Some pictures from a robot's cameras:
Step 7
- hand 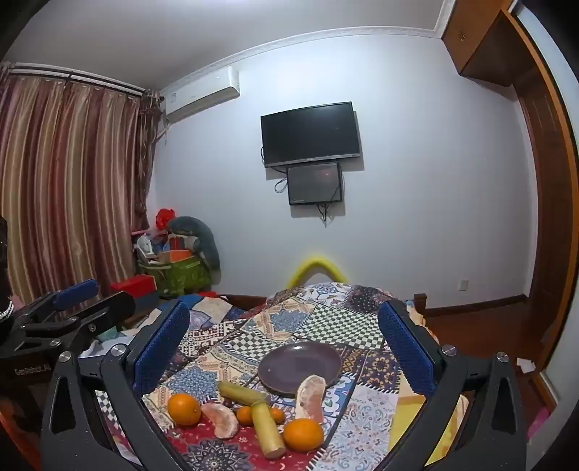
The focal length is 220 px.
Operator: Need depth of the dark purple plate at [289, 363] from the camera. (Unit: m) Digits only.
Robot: 0.49
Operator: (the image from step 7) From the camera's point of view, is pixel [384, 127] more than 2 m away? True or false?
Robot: false
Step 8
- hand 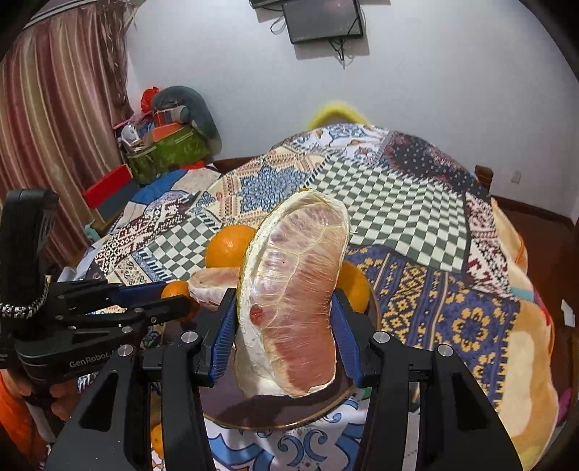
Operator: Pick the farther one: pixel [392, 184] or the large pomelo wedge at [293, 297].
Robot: pixel [392, 184]
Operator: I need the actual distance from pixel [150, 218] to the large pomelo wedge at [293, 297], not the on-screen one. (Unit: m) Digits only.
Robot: 0.37
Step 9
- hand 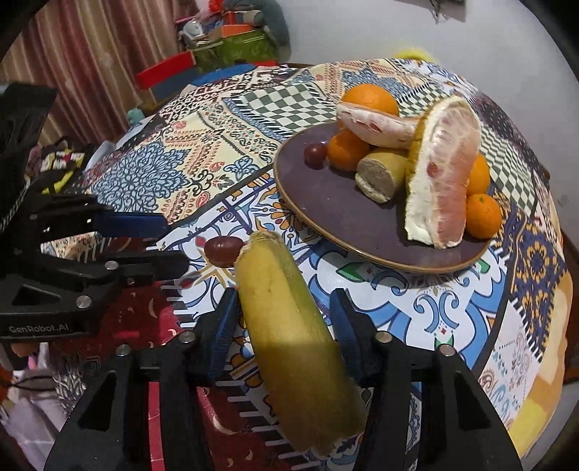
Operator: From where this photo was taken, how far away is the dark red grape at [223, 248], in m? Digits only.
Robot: 0.14
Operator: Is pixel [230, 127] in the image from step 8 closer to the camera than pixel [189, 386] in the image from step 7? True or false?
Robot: false
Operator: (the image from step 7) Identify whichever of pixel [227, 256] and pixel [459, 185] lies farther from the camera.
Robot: pixel [227, 256]
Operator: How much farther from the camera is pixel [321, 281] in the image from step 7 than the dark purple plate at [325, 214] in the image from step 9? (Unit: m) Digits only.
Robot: 1.56
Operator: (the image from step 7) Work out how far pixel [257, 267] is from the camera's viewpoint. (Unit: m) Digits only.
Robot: 1.88
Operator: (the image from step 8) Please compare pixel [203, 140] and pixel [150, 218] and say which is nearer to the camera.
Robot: pixel [150, 218]
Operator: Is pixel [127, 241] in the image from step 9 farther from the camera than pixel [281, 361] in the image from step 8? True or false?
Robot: true
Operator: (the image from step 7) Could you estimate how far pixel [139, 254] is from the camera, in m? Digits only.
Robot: 1.77
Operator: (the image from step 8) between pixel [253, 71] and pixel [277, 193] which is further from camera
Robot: pixel [253, 71]
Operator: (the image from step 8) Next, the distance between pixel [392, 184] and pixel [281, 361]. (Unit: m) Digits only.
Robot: 0.33
